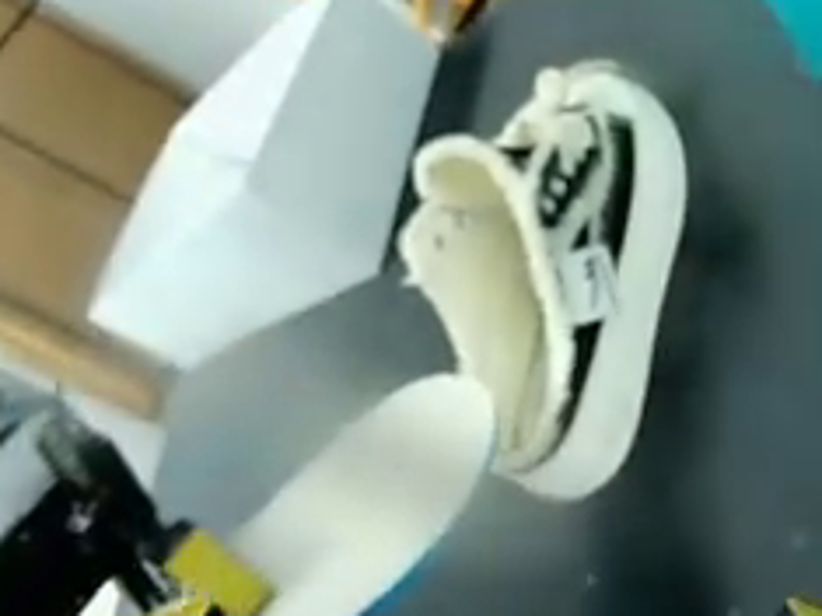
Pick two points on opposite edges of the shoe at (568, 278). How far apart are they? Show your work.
True size: about 14.1 cm
Opposite edges: (400, 241), (663, 299)
Size in the image = sqrt((663 - 400)^2 + (299 - 241)^2) = 269 px
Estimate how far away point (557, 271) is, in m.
0.34
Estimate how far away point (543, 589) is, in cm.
35.4
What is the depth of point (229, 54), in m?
1.84
